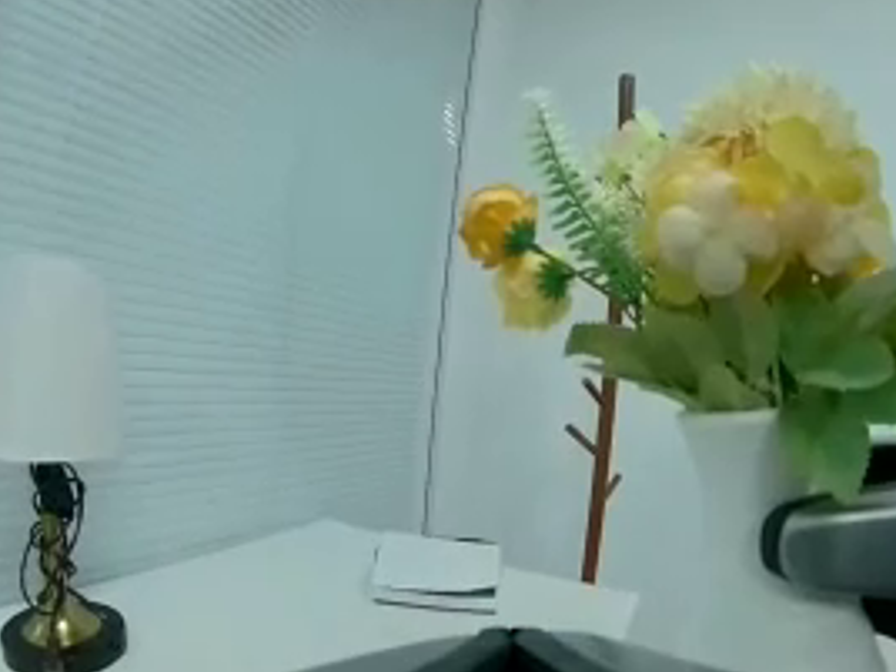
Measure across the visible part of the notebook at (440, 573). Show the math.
Actual size ≈ 15.3 cm
Edges: (376, 567), (496, 580)
Size in the image = √((496 − 376)² + (580 − 567)²) = 121 px
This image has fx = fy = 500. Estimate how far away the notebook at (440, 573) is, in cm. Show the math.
Distance from the camera = focal length × actual size / size in the image = 500 × 15.3 / 121 = 63.2 cm
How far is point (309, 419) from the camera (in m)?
0.888
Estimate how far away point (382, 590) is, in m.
0.602
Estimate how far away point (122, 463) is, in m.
0.566
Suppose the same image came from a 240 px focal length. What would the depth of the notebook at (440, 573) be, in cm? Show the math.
Distance from the camera = focal length × actual size / size in the image = 240 × 15.3 / 121 = 30.3 cm
